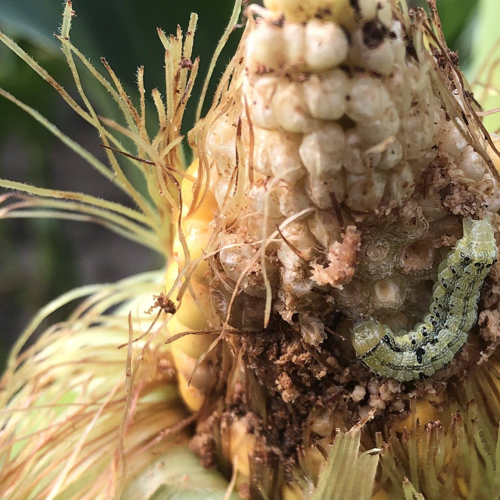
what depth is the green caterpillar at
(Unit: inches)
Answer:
4.0
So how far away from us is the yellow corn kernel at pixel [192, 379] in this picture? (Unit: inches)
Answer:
4.6
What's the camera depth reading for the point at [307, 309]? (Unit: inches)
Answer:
4.1
